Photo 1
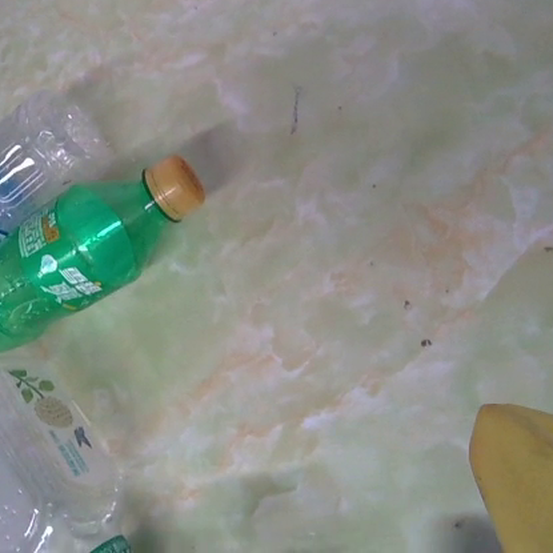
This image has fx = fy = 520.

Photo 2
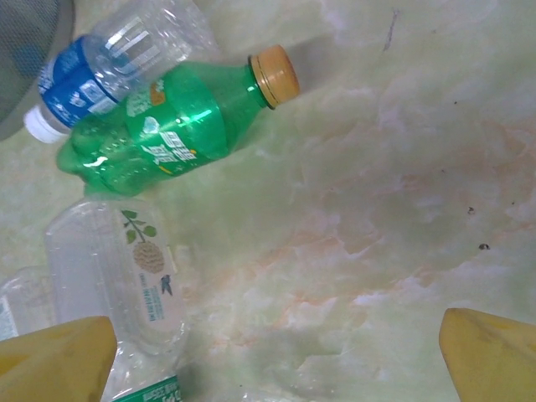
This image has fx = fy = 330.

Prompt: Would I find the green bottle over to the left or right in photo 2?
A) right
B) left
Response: B) left

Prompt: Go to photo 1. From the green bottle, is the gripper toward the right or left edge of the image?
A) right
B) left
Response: A) right

